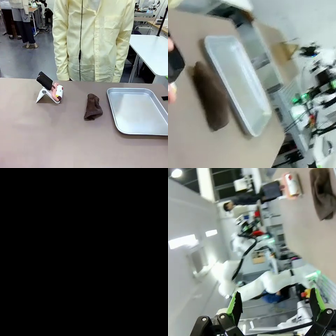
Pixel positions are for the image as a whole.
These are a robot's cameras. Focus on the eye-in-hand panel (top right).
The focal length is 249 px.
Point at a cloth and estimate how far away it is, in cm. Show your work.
Position in the image: (209, 99)
Endpoints: (199, 62), (223, 126)
Apparent size = √((223 − 199)² + (126 − 62)²) = 68 px
True size ≈ 18.1 cm
Distance from the camera = focal length × true size ÷ apparent size = 249 × 18.1 ÷ 68 = 66.3 cm
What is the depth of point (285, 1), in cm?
368.7
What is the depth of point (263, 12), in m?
3.903
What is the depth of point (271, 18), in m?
3.894
